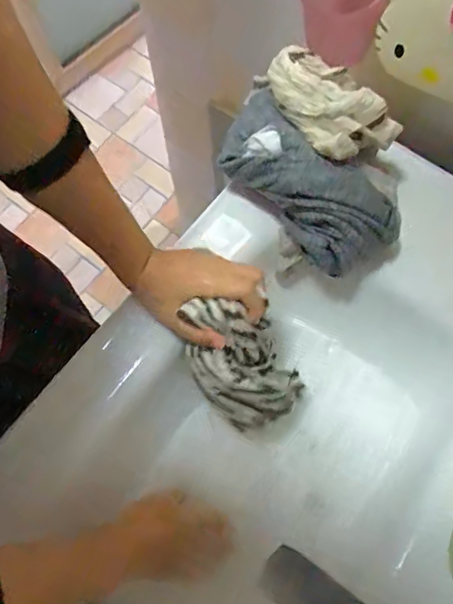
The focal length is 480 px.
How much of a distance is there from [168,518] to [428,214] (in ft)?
1.516

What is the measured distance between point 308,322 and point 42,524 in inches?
15.36

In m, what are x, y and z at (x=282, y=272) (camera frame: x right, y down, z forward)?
(0.065, -0.031, 0.555)

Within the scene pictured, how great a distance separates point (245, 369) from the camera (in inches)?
19.70

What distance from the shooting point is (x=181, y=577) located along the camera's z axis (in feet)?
1.745

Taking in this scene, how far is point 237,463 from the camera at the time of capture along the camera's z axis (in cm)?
57.2

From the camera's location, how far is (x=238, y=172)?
1.722 ft

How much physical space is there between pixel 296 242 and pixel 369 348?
16.1 cm

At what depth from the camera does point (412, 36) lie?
442 mm

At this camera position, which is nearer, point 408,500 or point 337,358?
point 408,500

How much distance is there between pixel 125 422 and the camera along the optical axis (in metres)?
0.581

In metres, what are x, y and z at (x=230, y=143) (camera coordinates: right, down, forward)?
(0.005, -0.164, 0.522)

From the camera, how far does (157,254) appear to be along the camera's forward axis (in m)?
0.477

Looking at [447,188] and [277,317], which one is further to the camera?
[277,317]

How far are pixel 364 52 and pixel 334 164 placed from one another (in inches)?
4.85

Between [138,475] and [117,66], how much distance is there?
1.597 m

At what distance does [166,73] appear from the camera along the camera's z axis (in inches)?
36.32

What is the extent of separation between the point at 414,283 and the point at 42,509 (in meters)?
0.496

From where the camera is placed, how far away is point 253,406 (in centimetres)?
48.9

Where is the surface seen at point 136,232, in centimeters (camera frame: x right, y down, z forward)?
(-8.5, -6.3, 46.3)
